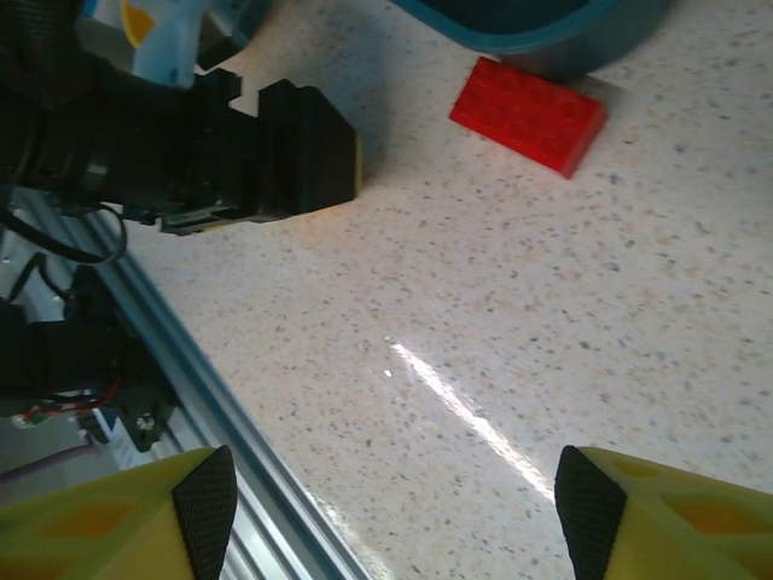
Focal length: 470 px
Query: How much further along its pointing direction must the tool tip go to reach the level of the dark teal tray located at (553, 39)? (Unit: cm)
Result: 11.0 cm.
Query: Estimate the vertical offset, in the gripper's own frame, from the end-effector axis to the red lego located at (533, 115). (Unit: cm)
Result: It's 5.2 cm up in the gripper's frame.
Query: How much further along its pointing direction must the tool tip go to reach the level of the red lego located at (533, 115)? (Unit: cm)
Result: 15.2 cm.
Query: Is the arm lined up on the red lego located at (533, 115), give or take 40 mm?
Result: no
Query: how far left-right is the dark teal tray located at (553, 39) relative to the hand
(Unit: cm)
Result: About 5.3 cm right, I think.
